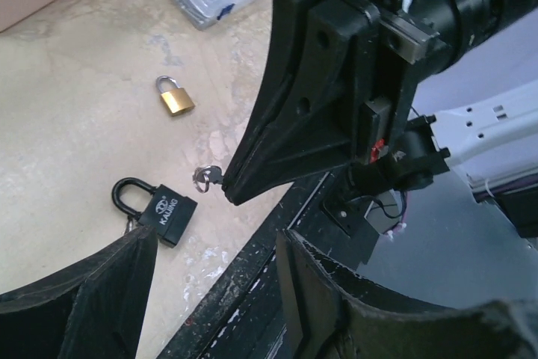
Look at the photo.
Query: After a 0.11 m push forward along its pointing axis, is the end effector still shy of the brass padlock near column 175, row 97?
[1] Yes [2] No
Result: [1] Yes
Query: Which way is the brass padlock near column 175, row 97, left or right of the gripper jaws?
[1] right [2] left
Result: [2] left
